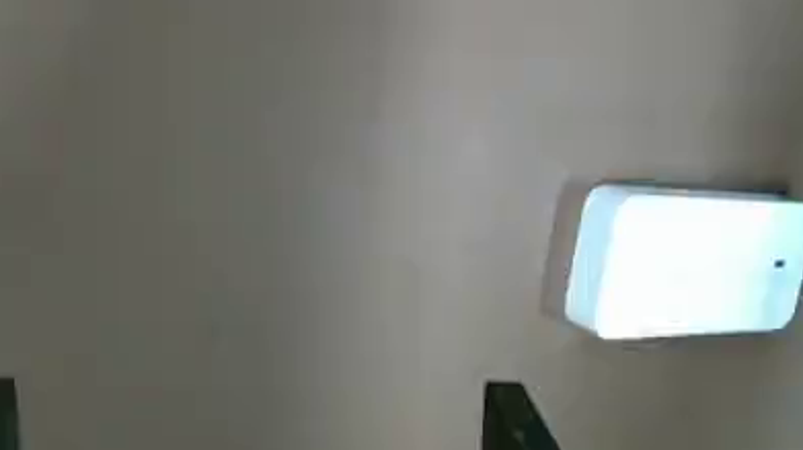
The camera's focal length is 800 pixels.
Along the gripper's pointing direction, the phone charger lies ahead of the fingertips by 31.1cm.
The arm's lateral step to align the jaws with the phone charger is 22.3cm to the right.
